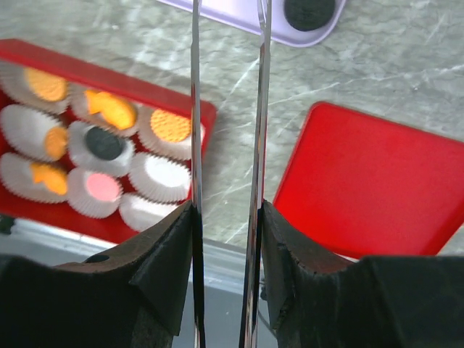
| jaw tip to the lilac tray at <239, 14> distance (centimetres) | 22.2 |
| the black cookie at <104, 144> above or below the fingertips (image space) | above |
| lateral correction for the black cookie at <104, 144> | left |
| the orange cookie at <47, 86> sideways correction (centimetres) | left by 21.2 |
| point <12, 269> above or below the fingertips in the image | below |
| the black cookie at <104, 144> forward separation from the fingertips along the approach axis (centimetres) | 16.9 |
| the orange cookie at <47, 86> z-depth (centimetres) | 32.0 |
